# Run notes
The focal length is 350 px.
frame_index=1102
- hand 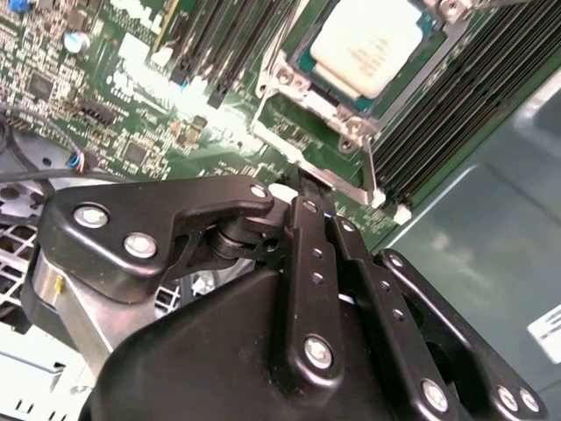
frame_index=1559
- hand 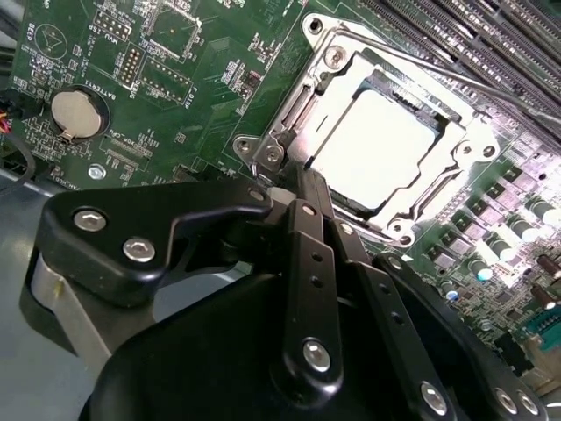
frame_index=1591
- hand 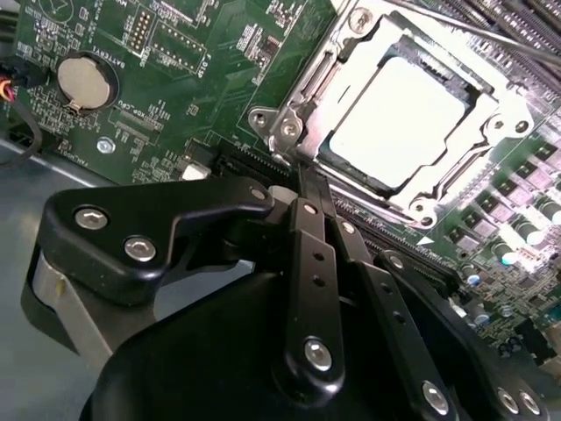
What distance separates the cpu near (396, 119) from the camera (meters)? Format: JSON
{"estimate_m": 0.136}
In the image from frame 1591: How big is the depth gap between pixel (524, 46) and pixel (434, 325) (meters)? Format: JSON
{"estimate_m": 0.030}
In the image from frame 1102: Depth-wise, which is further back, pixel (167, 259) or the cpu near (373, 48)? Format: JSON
{"estimate": "cpu near (373, 48)"}
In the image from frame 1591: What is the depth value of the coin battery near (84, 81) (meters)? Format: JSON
{"estimate_m": 0.134}
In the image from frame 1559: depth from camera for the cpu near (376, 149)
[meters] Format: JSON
{"estimate_m": 0.145}
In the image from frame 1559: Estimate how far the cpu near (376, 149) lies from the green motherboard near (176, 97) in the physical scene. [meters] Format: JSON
{"estimate_m": 0.086}
